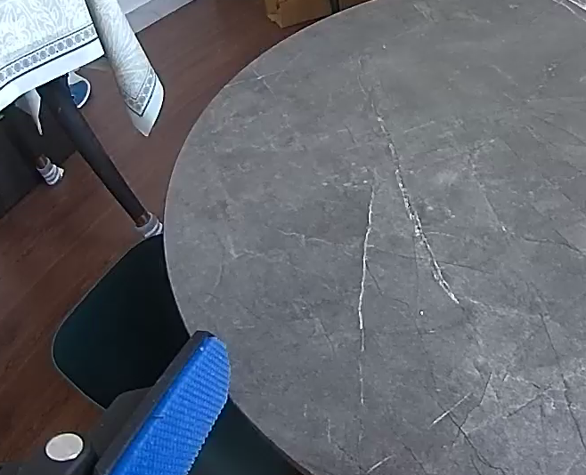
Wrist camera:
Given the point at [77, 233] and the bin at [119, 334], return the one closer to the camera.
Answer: bin at [119, 334]
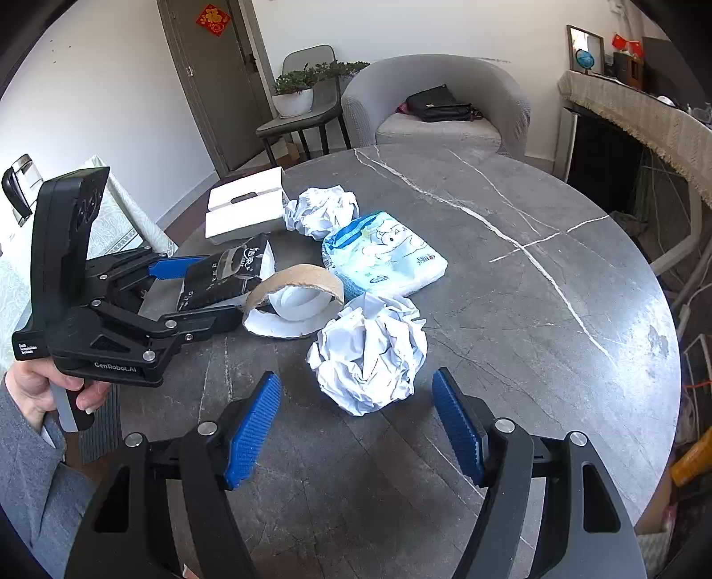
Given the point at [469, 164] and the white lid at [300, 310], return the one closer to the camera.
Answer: white lid at [300, 310]
